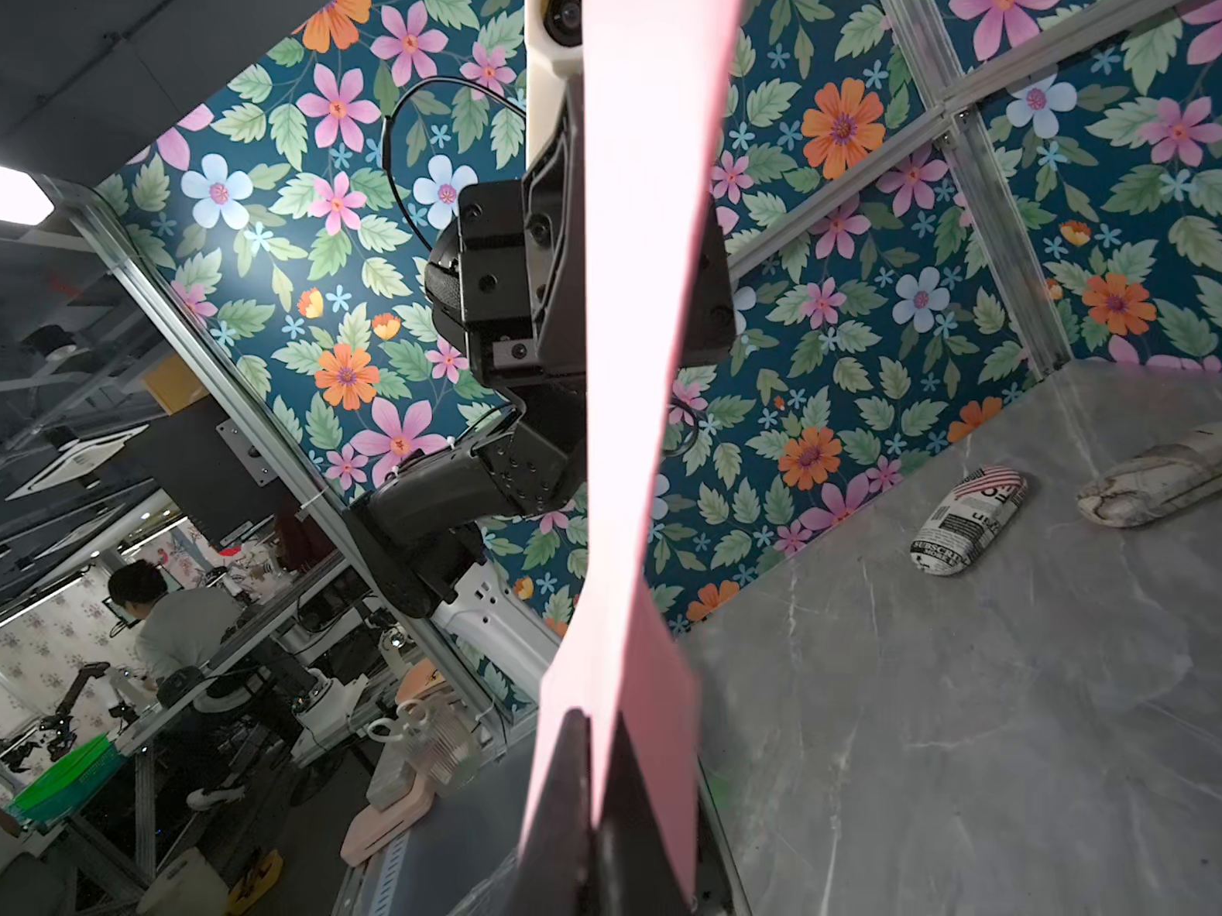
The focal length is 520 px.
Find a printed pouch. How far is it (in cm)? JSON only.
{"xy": [968, 516], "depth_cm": 60.2}
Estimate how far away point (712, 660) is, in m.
0.718
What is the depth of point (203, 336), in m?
0.716
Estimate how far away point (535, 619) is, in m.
0.509
